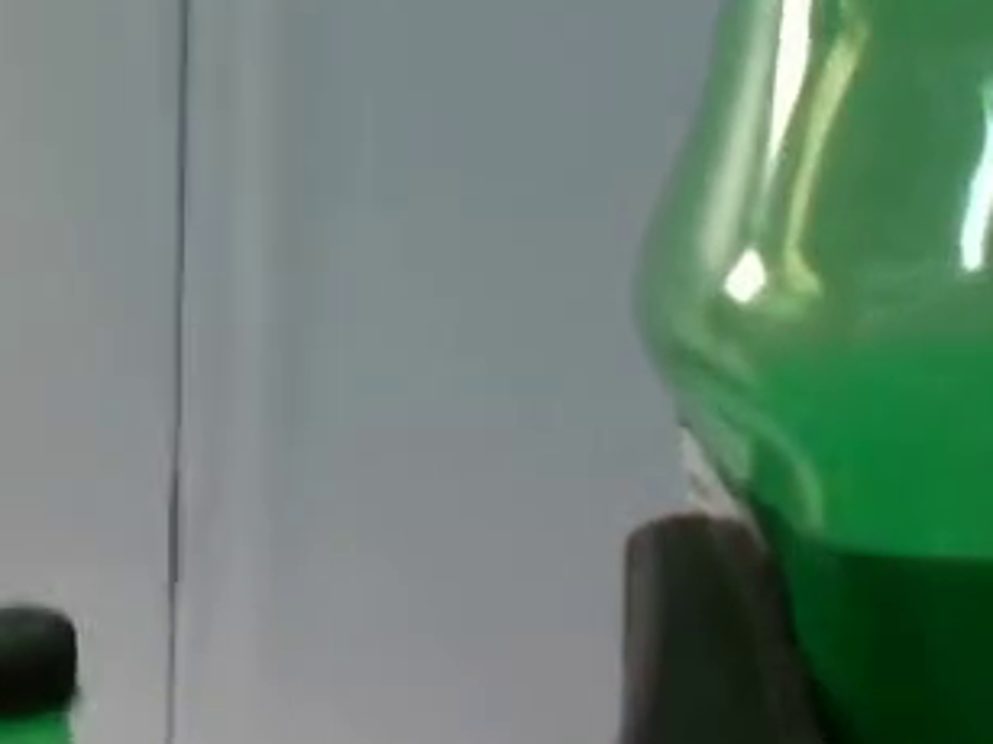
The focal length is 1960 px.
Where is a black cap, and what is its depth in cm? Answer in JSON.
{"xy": [14, 655], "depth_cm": 46.5}
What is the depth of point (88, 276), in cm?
81.6
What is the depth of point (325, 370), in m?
0.740
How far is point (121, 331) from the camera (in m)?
0.810
